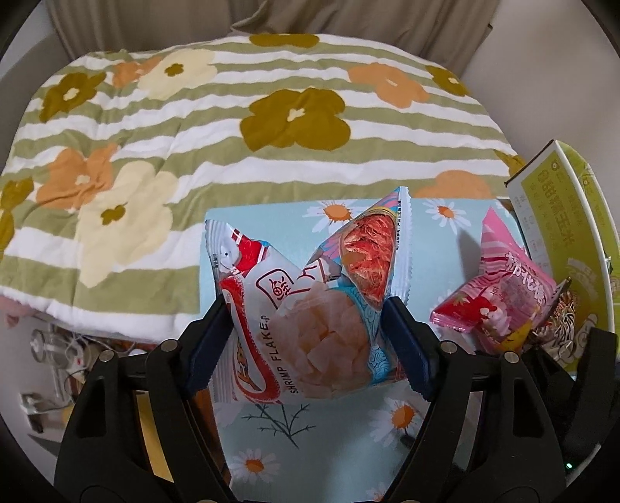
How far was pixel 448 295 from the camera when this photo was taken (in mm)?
192

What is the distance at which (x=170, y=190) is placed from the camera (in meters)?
0.386

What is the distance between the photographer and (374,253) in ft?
0.307

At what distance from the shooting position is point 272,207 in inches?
8.40

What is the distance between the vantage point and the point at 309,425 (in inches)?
5.33

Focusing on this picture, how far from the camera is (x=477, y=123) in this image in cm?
65.1

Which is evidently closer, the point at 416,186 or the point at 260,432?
the point at 260,432

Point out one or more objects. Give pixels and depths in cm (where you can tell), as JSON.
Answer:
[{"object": "shrimp flake bag", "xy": [305, 309], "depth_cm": 8.4}, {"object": "green cardboard box", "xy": [550, 220]}, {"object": "striped quilt", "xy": [193, 128], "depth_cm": 45.8}]

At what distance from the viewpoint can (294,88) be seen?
1.842 feet

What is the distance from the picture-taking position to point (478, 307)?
0.493 ft

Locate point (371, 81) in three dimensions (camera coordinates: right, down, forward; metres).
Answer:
(0.196, -0.502, 0.636)

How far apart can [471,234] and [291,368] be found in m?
0.243

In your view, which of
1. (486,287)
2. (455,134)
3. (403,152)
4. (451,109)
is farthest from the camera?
(451,109)

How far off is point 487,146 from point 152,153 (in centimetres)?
95.9

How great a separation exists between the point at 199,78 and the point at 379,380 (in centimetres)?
79.2

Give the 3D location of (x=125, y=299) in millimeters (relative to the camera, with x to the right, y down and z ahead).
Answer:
(-275, 94, 267)

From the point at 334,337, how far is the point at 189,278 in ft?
0.969

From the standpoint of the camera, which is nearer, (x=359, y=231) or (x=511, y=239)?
(x=359, y=231)
